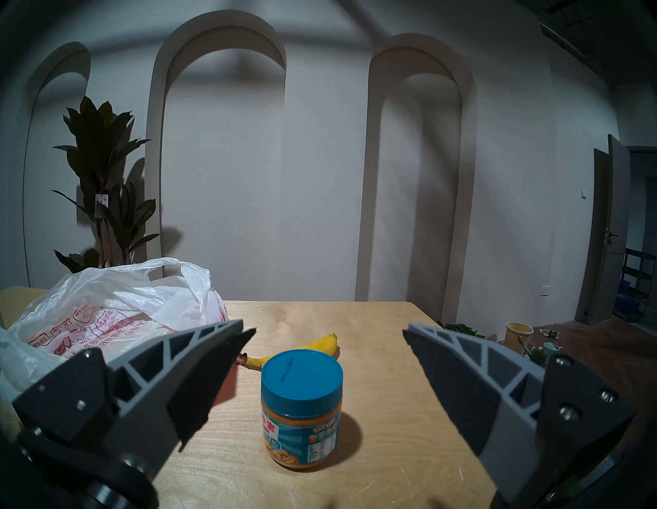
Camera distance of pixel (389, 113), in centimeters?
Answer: Close to 165.2 centimeters.
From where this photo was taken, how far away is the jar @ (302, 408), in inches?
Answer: Estimated at 7.3 inches.
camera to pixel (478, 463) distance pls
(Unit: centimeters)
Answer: Maybe 20.2 centimeters.
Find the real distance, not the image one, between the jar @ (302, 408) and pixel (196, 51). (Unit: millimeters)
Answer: It comes to 2067 millimeters.
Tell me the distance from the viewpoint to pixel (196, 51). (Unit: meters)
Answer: It's about 1.391 meters away.
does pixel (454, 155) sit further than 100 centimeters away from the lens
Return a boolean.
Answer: True
